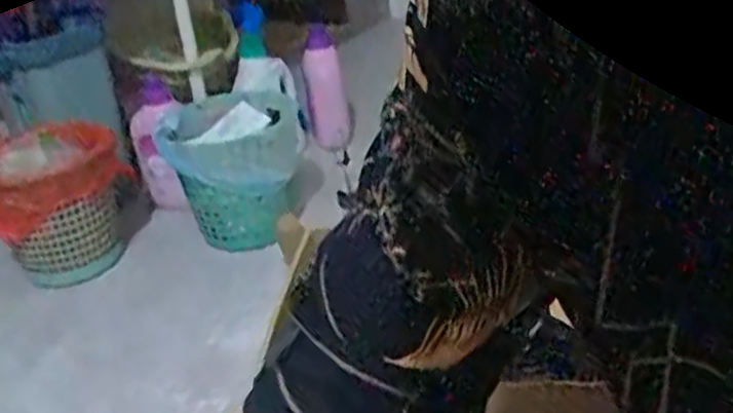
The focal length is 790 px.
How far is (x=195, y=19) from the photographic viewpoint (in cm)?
148.9

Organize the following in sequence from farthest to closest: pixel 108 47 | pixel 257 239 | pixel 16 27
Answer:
pixel 108 47, pixel 257 239, pixel 16 27

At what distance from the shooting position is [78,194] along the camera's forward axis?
4.310 feet

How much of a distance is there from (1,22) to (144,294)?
1.542 ft

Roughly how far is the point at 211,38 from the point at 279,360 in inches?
51.14

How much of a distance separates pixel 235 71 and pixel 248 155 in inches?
12.62

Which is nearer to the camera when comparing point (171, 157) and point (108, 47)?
point (171, 157)

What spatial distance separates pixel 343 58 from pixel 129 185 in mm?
563

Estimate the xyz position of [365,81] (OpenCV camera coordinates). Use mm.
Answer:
(-1, -281, 1767)

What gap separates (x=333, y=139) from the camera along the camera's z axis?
1.60 metres

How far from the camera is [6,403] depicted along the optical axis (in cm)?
117.0

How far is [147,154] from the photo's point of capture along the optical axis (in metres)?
1.40

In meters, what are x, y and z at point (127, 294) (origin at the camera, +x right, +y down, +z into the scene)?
(-0.394, 0.145, 1.297)

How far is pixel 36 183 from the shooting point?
123.2cm

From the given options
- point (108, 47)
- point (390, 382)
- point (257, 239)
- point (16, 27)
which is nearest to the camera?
point (390, 382)

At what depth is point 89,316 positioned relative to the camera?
125.4 cm

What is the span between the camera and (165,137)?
1.35m

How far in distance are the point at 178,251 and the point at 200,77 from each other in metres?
0.34

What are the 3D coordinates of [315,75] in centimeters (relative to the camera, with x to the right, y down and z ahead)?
(-10.5, -26.9, 161.6)

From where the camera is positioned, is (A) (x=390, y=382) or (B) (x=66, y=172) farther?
(B) (x=66, y=172)

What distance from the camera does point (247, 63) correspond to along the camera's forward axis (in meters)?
1.50

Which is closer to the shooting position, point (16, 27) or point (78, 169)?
point (16, 27)

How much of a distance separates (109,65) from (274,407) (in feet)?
4.17
